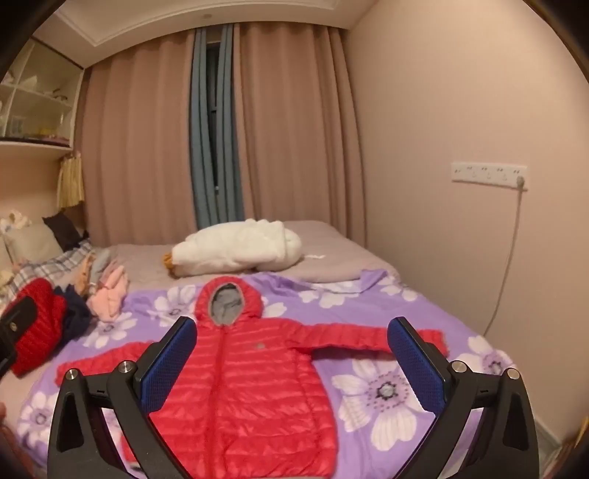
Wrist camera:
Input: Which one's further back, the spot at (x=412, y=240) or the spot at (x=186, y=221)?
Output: the spot at (x=186, y=221)
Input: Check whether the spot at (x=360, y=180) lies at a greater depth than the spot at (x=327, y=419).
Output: yes
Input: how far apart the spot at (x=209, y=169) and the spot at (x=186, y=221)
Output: 37.1 cm
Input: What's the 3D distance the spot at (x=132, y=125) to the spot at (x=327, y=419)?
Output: 184.2 cm
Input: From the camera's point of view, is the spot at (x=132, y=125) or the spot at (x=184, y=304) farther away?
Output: the spot at (x=132, y=125)
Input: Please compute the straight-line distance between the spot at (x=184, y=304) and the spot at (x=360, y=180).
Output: 138.4 cm
